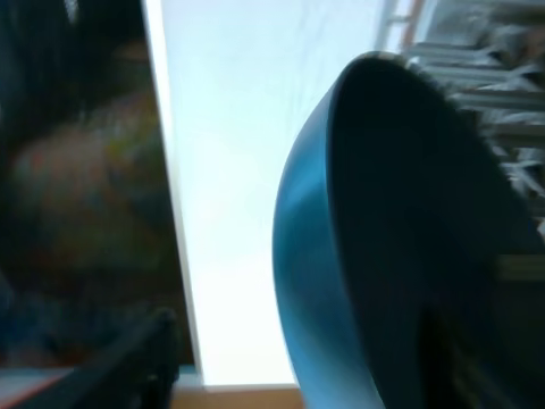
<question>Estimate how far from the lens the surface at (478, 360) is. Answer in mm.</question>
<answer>Around 66 mm</answer>
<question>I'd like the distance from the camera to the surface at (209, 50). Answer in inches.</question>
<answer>Around 21 in</answer>
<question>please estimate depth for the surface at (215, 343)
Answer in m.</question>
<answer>Around 1.09 m</answer>
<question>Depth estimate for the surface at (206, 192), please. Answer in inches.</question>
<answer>Around 28 in</answer>
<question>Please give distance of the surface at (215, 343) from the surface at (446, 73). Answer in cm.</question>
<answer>Around 99 cm</answer>
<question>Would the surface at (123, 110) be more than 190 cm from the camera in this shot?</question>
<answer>No</answer>
